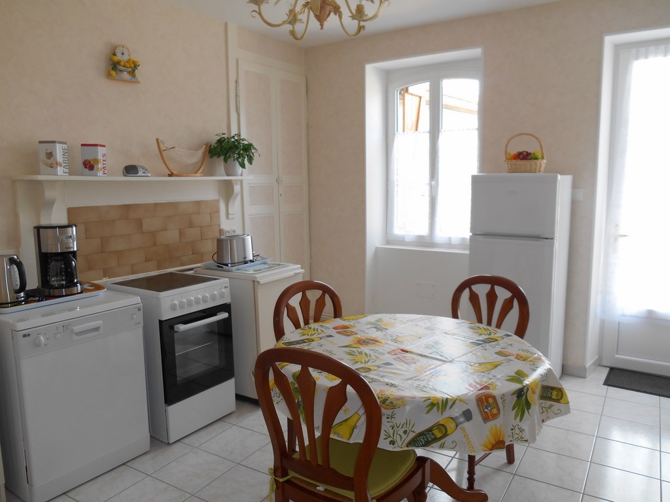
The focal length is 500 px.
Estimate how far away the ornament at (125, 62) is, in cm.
312.7
